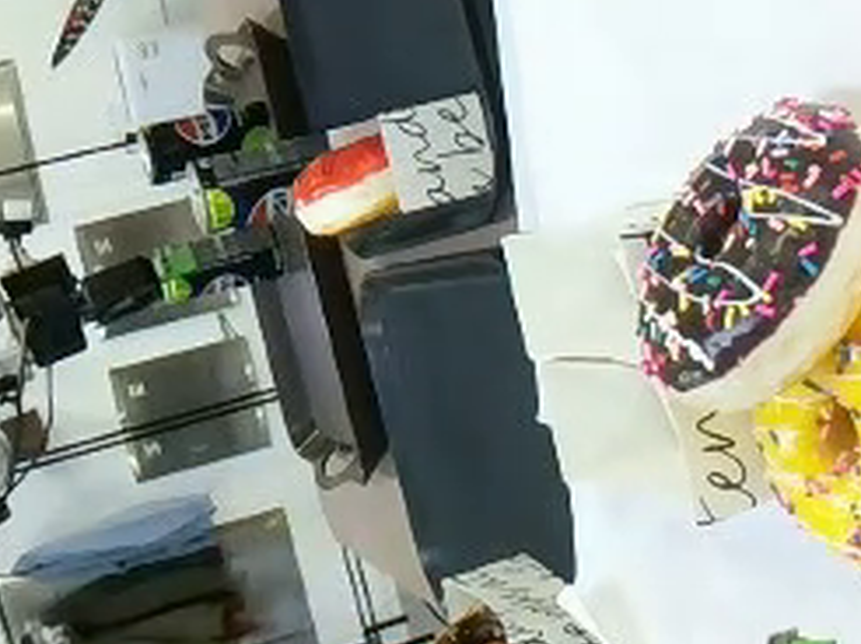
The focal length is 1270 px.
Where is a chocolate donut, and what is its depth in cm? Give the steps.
Location: (771, 246)
Edges: (682, 393), (850, 114)
Span in pixels = sqrt((850 - 682)^2 + (393 - 114)^2) = 326 px
Real span: about 8.6 cm
Depth = focal length * real span / span in pixels = 1270 * 8.6 / 326 = 33.5 cm
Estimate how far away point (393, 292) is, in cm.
83.6
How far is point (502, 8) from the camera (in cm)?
52.7
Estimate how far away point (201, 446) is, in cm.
462.0
